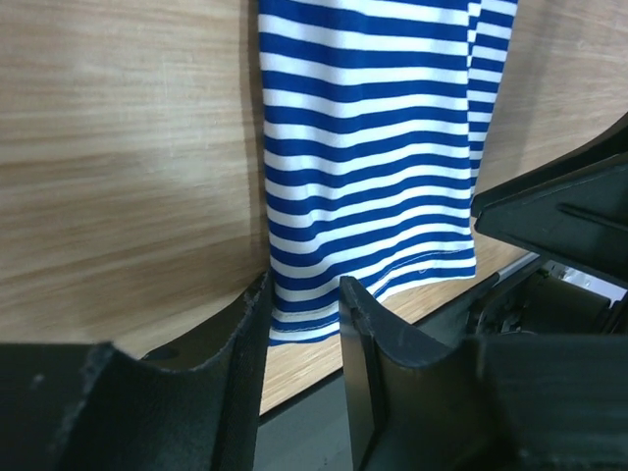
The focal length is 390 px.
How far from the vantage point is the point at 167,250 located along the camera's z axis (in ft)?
0.396

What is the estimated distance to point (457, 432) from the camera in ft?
0.143

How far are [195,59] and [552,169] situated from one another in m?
0.188

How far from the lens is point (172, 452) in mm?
53

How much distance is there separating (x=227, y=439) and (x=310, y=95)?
0.101 meters

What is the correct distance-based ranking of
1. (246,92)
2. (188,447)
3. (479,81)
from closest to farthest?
(188,447)
(246,92)
(479,81)

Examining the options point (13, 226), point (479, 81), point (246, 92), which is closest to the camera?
point (13, 226)

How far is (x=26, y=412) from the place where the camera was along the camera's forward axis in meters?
0.030

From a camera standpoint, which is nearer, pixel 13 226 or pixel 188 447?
pixel 188 447

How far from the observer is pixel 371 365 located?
0.260 ft

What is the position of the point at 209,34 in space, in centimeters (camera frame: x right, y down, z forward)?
(-2.9, -5.6, 10.6)

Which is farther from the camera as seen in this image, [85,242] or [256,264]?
[256,264]

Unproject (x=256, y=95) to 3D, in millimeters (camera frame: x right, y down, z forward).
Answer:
(-19, -45, 122)

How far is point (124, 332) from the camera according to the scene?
0.120 m

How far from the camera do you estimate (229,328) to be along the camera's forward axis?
0.093 metres

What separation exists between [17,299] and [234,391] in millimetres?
65

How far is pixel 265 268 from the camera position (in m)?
0.150

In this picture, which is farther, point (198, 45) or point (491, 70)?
point (491, 70)

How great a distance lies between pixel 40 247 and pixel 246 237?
0.203 feet

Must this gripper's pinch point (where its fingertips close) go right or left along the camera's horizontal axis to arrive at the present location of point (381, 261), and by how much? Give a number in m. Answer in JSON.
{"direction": "right", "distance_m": 0.034}

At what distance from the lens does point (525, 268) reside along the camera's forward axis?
347mm

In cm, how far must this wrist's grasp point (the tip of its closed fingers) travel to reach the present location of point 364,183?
4.6

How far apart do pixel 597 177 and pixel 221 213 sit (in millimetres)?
161

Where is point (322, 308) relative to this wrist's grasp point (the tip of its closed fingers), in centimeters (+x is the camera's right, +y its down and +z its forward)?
(0.6, 1.1, 1.2)

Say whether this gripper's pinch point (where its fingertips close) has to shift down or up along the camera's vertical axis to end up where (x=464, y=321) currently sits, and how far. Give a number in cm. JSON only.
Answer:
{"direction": "down", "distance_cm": 4.9}

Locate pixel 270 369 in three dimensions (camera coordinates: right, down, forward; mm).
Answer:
(-20, 59, 173)

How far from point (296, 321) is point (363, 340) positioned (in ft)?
0.243
